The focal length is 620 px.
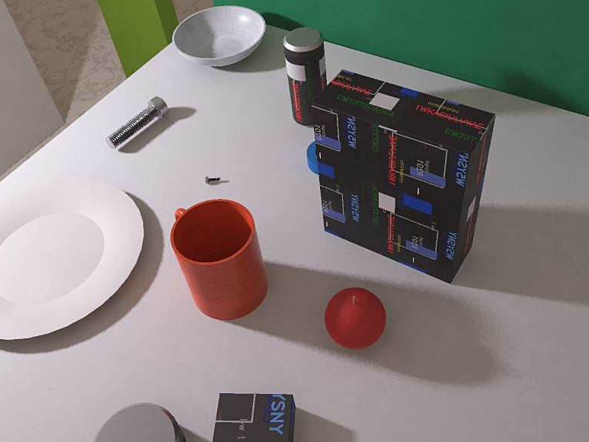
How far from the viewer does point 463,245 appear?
0.684 meters

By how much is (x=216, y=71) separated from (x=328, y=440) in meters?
0.632

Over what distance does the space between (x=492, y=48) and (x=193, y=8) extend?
2086mm

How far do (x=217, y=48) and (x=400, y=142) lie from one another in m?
0.556

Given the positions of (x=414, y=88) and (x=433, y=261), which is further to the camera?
(x=414, y=88)

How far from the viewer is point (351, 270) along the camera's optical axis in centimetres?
73.0

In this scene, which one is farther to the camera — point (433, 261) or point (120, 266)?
point (120, 266)

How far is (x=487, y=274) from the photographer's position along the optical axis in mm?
706

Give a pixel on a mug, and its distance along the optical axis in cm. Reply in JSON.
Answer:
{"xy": [216, 241], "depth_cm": 73.0}

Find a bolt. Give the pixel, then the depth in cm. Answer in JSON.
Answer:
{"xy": [139, 122], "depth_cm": 91.5}

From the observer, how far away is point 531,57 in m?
0.863

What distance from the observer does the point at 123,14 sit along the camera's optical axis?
213.9cm

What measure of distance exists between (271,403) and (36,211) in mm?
442

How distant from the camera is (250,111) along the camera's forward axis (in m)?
0.937

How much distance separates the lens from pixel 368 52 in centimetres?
102.3

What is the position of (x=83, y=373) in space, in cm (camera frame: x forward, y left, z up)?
(67.7, 22.9, -16.5)

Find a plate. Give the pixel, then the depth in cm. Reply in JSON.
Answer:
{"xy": [59, 254], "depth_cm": 78.7}

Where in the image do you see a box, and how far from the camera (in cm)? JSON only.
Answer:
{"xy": [401, 171], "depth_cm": 61.6}

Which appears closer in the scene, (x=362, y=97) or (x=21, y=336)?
(x=362, y=97)

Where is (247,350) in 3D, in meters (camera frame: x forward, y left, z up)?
(0.675, 0.051, -0.140)

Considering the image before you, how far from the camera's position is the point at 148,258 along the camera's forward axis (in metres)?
0.772
